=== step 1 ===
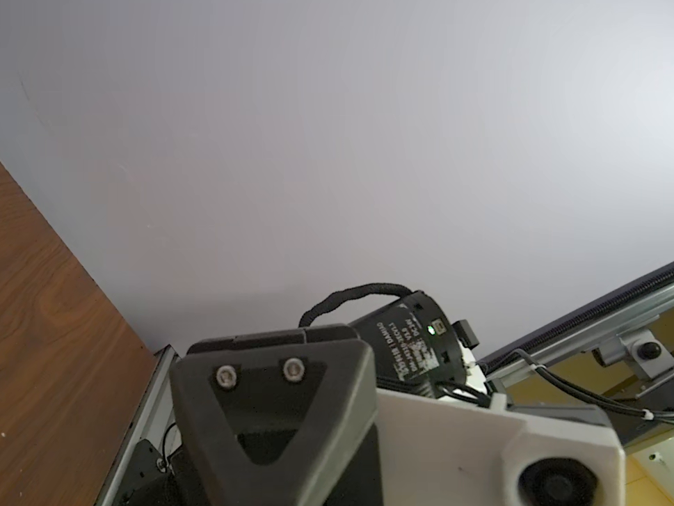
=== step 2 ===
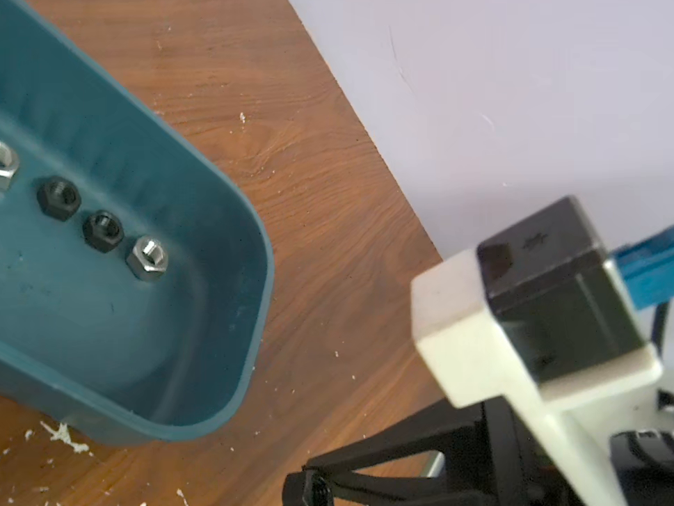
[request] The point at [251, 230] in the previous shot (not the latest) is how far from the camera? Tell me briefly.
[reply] 615 mm or so.
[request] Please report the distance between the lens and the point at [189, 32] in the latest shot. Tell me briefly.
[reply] I'd estimate 464 mm.
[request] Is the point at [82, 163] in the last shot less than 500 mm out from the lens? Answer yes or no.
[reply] Yes.
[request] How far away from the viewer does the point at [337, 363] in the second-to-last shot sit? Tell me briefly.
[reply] I'd say 141 mm.
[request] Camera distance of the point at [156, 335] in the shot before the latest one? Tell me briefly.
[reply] Its depth is about 635 mm.
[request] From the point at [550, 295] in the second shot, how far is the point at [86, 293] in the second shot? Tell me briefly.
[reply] That's roughly 234 mm.
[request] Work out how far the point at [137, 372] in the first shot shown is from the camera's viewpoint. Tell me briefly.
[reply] It's about 558 mm away.
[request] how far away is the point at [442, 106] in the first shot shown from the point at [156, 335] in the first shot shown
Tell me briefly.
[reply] Roughly 453 mm.
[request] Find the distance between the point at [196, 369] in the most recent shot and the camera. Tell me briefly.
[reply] Around 263 mm.
